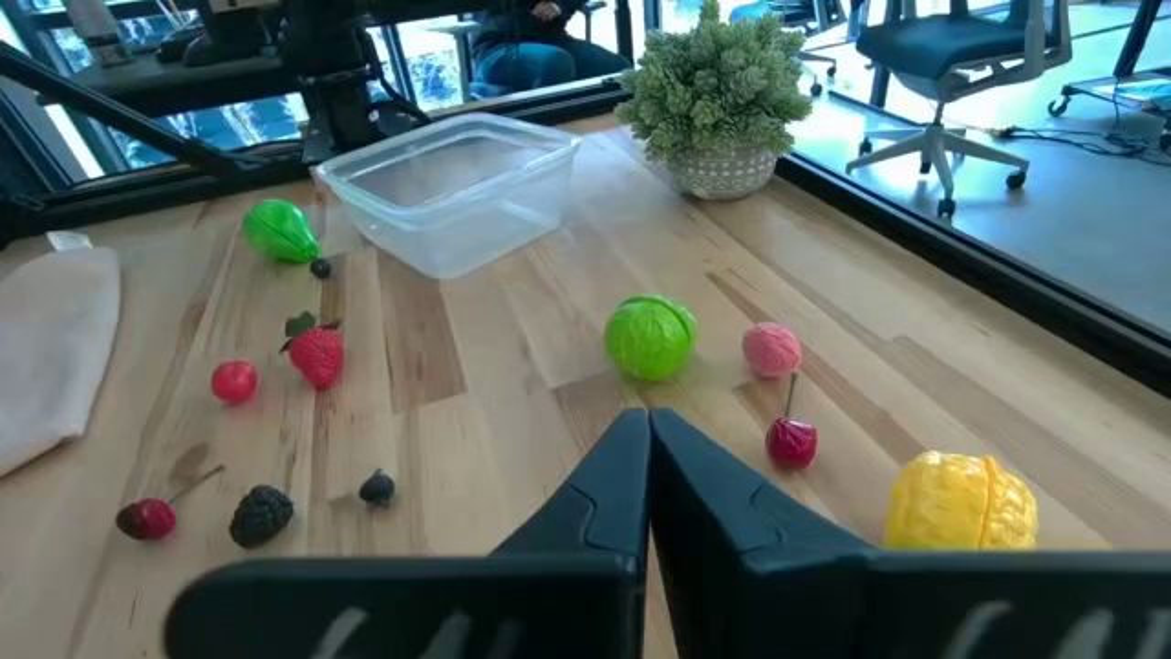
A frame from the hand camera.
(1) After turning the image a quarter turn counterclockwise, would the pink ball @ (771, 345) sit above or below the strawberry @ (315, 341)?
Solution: above
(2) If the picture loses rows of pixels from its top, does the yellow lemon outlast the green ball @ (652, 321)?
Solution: yes
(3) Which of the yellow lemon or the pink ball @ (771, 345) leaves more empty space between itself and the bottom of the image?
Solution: the pink ball
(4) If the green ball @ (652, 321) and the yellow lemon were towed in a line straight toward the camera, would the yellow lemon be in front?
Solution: yes
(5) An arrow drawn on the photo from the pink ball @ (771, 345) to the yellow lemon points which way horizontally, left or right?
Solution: right
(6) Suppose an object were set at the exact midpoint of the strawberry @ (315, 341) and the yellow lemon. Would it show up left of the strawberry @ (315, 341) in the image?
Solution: no
